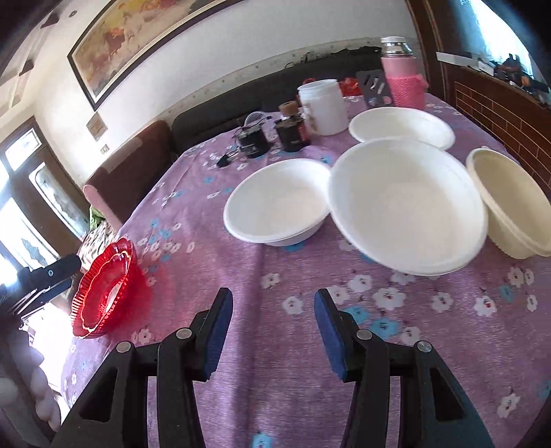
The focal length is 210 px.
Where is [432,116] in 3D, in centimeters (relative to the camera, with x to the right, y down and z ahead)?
(23.8, -18.1, 20.7)

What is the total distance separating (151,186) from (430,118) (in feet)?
5.418

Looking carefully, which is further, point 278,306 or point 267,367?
point 278,306

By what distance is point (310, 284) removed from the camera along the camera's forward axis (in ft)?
0.630

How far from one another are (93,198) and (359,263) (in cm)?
156.5

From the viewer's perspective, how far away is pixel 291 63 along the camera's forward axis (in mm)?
1183

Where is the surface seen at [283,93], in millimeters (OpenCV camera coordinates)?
(79, -960, 1172)

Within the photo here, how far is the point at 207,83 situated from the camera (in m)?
1.348

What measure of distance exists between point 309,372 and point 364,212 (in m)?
0.153

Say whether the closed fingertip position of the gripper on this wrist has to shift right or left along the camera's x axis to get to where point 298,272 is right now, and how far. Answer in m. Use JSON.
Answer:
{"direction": "right", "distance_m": 0.024}

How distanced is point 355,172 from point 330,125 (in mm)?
229

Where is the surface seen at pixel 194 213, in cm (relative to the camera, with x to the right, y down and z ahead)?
(-13.7, -4.4, 35.4)

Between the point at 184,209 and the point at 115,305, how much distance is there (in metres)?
0.224

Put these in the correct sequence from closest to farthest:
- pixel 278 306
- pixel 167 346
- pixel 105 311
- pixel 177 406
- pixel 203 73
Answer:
pixel 177 406
pixel 167 346
pixel 278 306
pixel 105 311
pixel 203 73

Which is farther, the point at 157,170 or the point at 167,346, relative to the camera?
the point at 157,170

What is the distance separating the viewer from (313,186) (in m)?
0.245

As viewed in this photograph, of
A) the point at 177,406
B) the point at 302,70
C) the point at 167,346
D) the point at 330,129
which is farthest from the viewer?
the point at 302,70

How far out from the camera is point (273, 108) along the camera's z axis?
4.021ft

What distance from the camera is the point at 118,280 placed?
1.024ft

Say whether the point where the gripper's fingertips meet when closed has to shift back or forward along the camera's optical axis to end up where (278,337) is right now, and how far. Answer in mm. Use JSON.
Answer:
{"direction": "forward", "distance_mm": 38}

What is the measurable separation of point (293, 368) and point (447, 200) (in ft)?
0.683

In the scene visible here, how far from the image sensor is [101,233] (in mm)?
1731

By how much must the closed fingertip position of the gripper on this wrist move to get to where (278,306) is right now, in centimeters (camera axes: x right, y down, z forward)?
(0.4, 2.7, 5.9)

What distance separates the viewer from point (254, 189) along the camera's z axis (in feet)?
0.873

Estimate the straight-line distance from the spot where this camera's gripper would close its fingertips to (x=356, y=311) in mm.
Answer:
78

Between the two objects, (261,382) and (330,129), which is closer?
(261,382)

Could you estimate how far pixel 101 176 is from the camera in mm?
1008
